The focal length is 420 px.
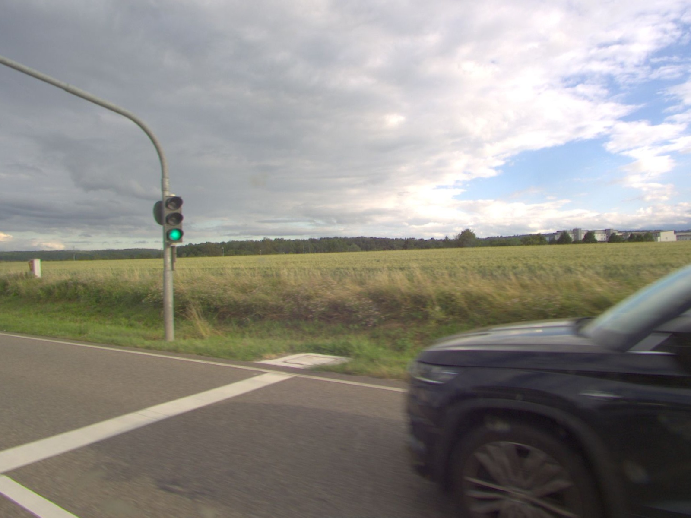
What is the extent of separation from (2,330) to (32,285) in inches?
519

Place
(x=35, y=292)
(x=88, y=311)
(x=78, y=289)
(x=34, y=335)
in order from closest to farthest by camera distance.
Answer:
(x=34, y=335)
(x=88, y=311)
(x=78, y=289)
(x=35, y=292)

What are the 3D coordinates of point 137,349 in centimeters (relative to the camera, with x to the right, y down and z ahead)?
(-445, 185, 920)

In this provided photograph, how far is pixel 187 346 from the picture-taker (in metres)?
8.94

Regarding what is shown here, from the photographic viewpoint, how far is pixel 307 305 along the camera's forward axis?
40.3ft

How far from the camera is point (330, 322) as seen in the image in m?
11.6

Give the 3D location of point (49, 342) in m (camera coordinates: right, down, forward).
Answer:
(-7.07, 1.93, 10.35)

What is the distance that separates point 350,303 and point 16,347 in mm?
7748

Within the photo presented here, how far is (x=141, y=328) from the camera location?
13026 mm

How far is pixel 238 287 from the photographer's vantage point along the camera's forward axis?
1488 centimetres

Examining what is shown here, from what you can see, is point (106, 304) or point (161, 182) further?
point (106, 304)

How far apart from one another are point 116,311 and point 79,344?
782cm

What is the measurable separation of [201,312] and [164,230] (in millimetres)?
4314

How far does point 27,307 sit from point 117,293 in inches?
274

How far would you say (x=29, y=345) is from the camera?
996 centimetres

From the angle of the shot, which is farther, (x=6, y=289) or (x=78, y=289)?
(x=6, y=289)

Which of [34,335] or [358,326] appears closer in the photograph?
[358,326]

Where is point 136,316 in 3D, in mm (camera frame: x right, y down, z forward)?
(-7803, 2070, 16082)

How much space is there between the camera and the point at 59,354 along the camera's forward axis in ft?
28.6

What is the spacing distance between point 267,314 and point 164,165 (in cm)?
489

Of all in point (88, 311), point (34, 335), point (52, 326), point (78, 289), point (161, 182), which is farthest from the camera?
point (78, 289)

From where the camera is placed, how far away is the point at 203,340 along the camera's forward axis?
10158mm

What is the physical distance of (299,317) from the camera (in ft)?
40.2
